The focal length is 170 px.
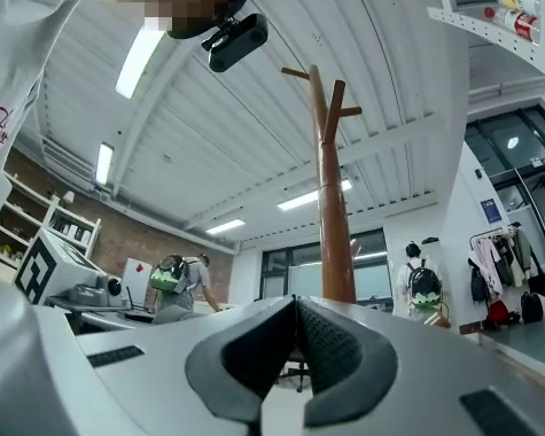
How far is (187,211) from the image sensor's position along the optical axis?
401.6cm

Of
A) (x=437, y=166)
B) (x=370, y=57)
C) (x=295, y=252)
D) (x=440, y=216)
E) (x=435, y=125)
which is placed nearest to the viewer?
(x=370, y=57)

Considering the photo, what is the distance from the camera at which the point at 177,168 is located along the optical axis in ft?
8.90

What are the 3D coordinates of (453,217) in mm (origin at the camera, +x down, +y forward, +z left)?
(24, 2080, -3131)

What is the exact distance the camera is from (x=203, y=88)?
1.55m

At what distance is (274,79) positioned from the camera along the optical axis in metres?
1.42

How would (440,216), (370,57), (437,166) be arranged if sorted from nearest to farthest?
1. (370,57)
2. (437,166)
3. (440,216)

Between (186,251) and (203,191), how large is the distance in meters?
2.28

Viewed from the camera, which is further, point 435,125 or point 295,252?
point 295,252

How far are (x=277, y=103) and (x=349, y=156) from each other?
1.05 m

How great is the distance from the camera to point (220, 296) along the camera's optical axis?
4910 millimetres

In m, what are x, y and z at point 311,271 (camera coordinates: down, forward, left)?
(1.300, 4.035, -0.923)

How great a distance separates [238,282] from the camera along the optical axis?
5.04m

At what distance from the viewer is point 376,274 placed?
9.996 ft

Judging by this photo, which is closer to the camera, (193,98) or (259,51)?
(259,51)

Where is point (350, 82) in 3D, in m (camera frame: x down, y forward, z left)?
(-1.333, 1.307, -0.727)

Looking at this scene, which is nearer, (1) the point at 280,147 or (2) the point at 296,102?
(2) the point at 296,102

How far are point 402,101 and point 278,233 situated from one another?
3970 millimetres

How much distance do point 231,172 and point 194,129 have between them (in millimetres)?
883

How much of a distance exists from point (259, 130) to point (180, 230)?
11.620ft

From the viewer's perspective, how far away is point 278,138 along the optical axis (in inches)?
80.86

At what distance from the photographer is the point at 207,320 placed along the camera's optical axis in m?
0.07

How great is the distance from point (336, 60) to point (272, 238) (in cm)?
418.4
